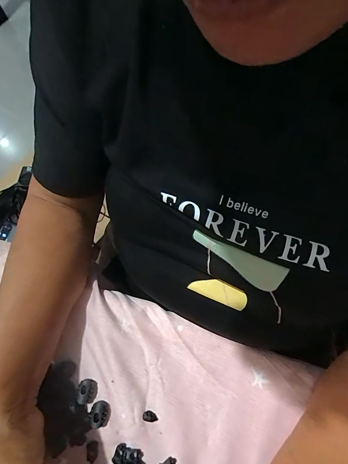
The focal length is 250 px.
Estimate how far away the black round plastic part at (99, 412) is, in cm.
25.0
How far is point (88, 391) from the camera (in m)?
0.255
